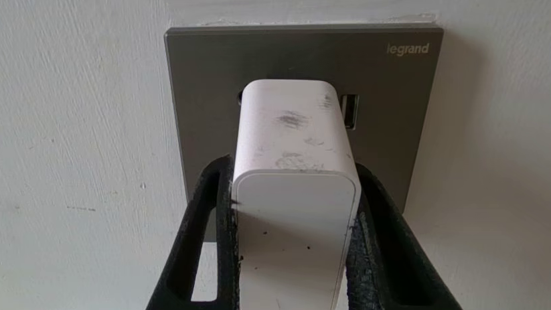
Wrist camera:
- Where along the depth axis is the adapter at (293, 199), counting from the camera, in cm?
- roughly 10.3 cm
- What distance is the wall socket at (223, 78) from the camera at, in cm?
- roughly 13.7 cm
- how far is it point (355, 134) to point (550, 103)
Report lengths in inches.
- roughly 2.7 in
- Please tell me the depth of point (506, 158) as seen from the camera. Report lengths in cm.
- roughly 16.5 cm
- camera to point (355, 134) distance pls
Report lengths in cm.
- roughly 14.8 cm
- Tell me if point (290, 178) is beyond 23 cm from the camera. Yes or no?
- no
